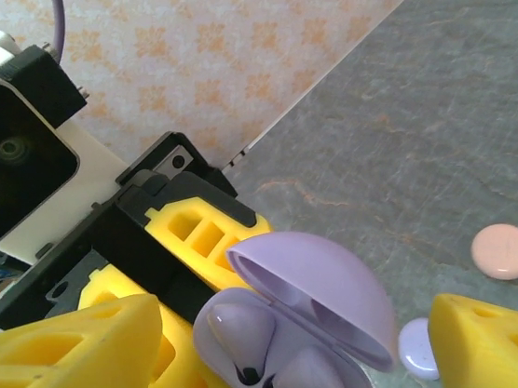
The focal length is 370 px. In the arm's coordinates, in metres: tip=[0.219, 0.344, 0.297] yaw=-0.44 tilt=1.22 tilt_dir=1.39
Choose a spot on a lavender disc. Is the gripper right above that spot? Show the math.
Lavender disc: at (417, 349)
Going straight down, the gripper lands at: (294, 310)
Gap right in the image ≈ -0.053 m, after correcting for the viewing angle (in raw pixels, the point is right of the landing spot)
Gap up in the image ≈ 0.048 m, after correcting for the viewing angle (in raw pixels, the point is below the landing spot)
Image right, in the arm's axes = (cos(yaw), sin(yaw)) = (cos(-0.44), sin(-0.44)) = (0.905, -0.426)
Image up, in the arm's axes = (-sin(yaw), cos(yaw)) = (0.426, 0.905)
Move = gap right * image right + gap up * image up = -0.053 * (0.905, -0.426) + 0.048 * (0.426, 0.905) = (-0.028, 0.066) m
Target = tip + move = (0.219, 0.344) + (-0.028, 0.066) = (0.191, 0.410) m
Distance to move = sqrt((-0.028)^2 + 0.066^2) = 0.072 m
Lined up (within 0.02 m)? 0.072 >= 0.02, so no
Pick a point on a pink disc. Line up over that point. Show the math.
Pink disc: at (503, 250)
Going straight down, the gripper lands at: (294, 310)
Gap right in the image ≈ 0.038 m
Gap up in the image ≈ 0.113 m
Image right, in the arm's axes = (cos(yaw), sin(yaw)) = (cos(-0.44), sin(-0.44)) = (0.905, -0.426)
Image up, in the arm's axes = (-sin(yaw), cos(yaw)) = (0.426, 0.905)
Move = gap right * image right + gap up * image up = 0.038 * (0.905, -0.426) + 0.113 * (0.426, 0.905) = (0.083, 0.086) m
Target = tip + move = (0.219, 0.344) + (0.083, 0.086) = (0.302, 0.430) m
Distance to move = sqrt(0.083^2 + 0.086^2) = 0.120 m
Lined up to begin with (within 0.02 m)? 0.120 >= 0.02, so no
